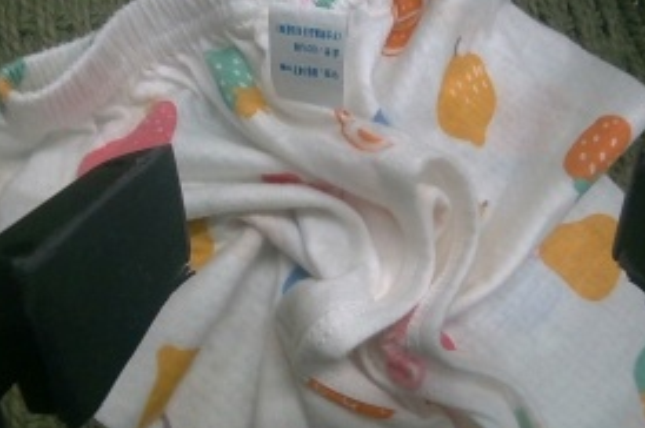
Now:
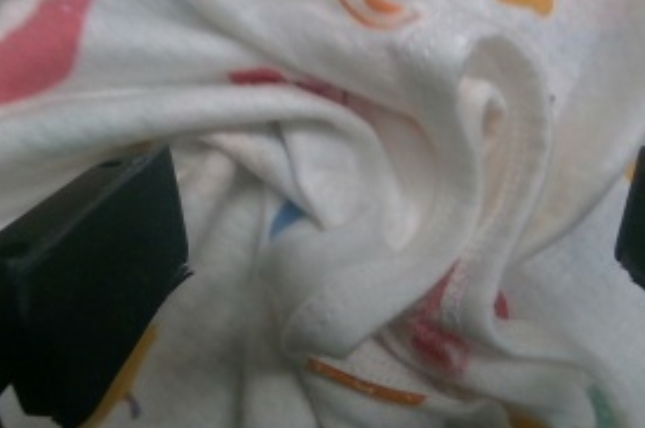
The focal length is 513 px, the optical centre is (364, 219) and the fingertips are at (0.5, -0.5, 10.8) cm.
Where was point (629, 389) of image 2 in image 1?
[550, 420]
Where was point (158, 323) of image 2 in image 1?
[192, 358]
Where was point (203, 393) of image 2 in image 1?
[222, 416]
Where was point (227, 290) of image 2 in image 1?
[246, 335]
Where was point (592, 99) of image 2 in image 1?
[512, 203]
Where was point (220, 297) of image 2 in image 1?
[240, 340]
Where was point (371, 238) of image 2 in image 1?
[358, 287]
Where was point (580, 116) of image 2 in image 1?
[504, 214]
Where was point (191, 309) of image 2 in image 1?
[219, 348]
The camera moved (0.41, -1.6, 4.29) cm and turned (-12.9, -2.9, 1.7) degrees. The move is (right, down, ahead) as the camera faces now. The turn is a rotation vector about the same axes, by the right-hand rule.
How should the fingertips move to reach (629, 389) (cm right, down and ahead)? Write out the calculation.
Same point in image 1: (550, 420)
Lens distortion: small
Corrected for the turn = (550, 420) rotated by (12.9, 2.9, -1.7) degrees = (572, 293)
Shift in y = 293 − 389 = -96 px
Pixels from centre = 293 − 219 = 74 px
Depth = (focal length × move down − pixels from centre × move ahead) ÷ shift = (513 × (-1.6) − 74 × 4.29) ÷ (-96) = (-820.8 − 317.46) ÷ (-96) = -1138.26 ÷ (-96) = 11.9 cm
Right of the camera = (x − centre x) × depth ÷ focal length = (629 − 364) × 11.9 ÷ 513 = 6.1 cm
Down from the camera = (y − centre y) × depth ÷ focal length = (389 − 219) × 11.9 ÷ 513 = 3.9 cm
From the fingertips = (right, down, depth) − fingertips = (6.1, 3.9, 11.9) − (0.5, -0.5, 10.8) = (5.6, 4.4, 1.1) cm
Between the fingers? no
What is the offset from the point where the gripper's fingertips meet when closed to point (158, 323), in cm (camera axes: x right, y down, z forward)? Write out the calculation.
Same point in image 1: (192, 358)
Lens distortion: small
Corrected for the turn = (192, 358) rotated by (12.9, 2.9, -1.7) degrees = (228, 242)
Shift in y = 242 − 323 = -81 px
Pixels from centre = 242 − 219 = 23 px
Depth = (focal length × move down − pixels from centre × move ahead) ÷ shift = (513 × (-1.6) − 23 × 4.29) ÷ (-81) = (-820.8 − 98.67) ÷ (-81) = -919.47 ÷ (-81) = 11.4 cm
Right of the camera = (x − centre x) × depth ÷ focal length = (158 − 364) × 11.4 ÷ 513 = -4.6 cm
Down from the camera = (y − centre y) × depth ÷ focal length = (323 − 219) × 11.4 ÷ 513 = 2.3 cm
From the fingertips = (right, down, depth) − fingertips = (-4.6, 2.3, 11.4) − (0.5, -0.5, 10.8) = (-5.1, 2.8, 0.6) cm
Between the fingers? no
